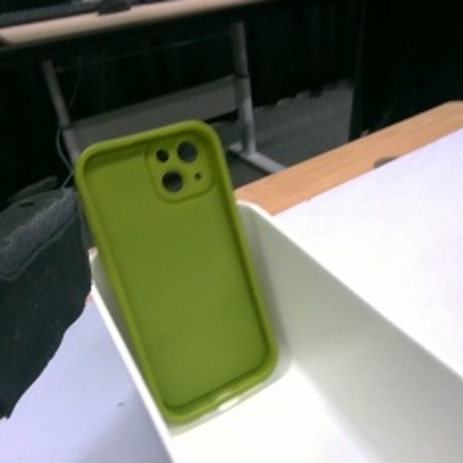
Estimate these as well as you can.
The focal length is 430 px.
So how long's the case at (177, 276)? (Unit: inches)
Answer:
I make the case at (177, 276) about 6.1 in.
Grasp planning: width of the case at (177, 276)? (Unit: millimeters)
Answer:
Approximately 75 mm.
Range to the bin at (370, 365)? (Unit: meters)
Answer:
Its depth is about 0.186 m.
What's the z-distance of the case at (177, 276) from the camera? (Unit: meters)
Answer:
Approximately 0.231 m.
